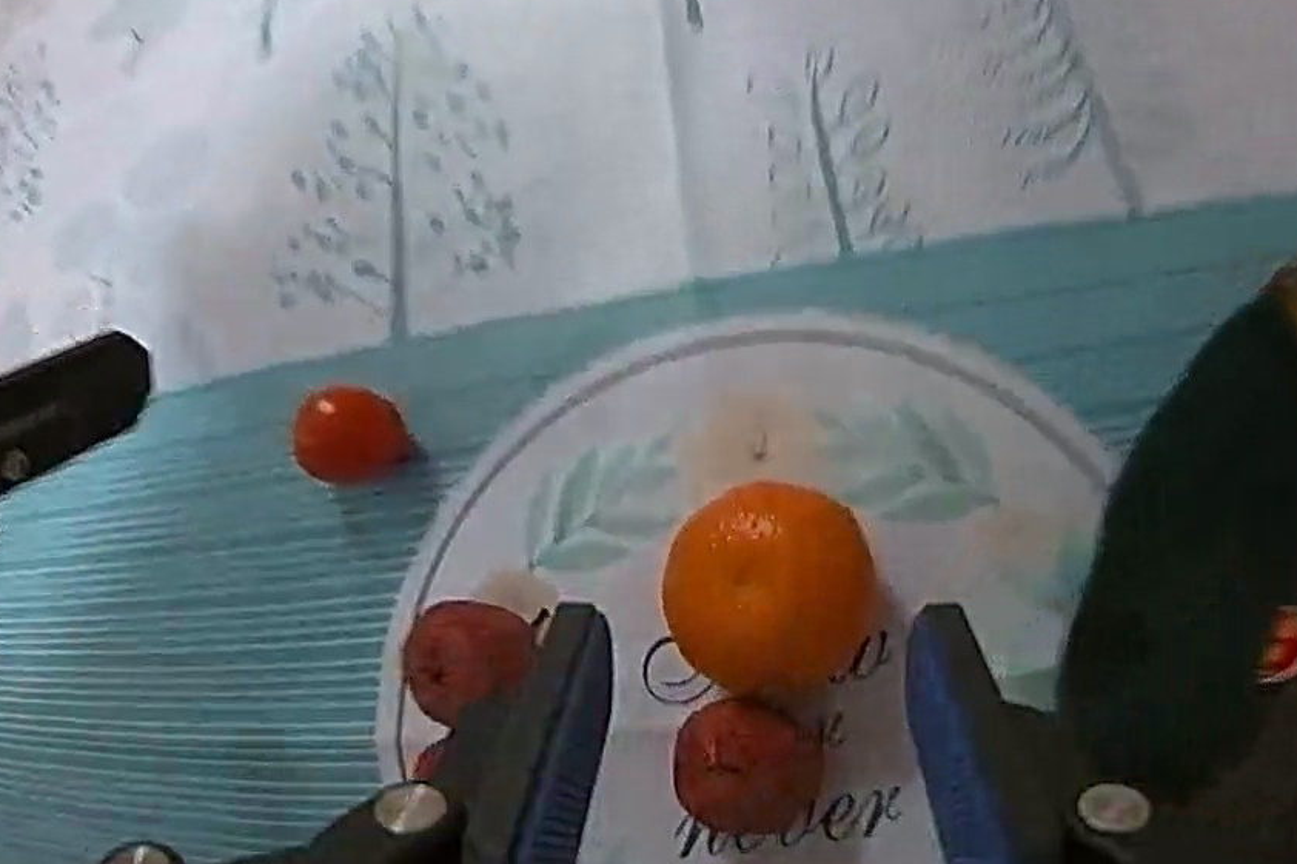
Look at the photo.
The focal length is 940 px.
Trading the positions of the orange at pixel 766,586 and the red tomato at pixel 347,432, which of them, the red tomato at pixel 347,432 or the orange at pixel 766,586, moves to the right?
the red tomato
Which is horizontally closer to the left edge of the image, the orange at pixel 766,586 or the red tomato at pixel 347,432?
the red tomato
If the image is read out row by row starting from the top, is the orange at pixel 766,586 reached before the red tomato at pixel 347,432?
no
